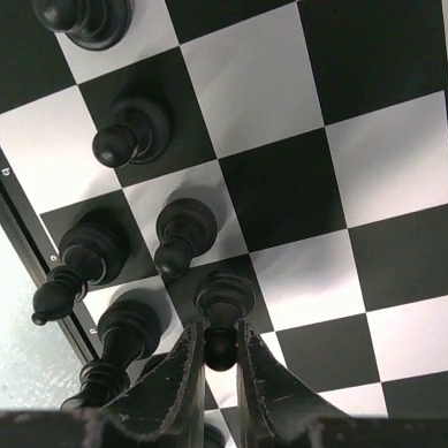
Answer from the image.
The arm nudges the black chessman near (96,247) directly toward the black pawn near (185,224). In which image direction does the black chessman move, right or left?
Answer:
right
If the image is rotated 180 degrees, which side of the black pawn does the black chessman end up on: left or right?
Answer:
right
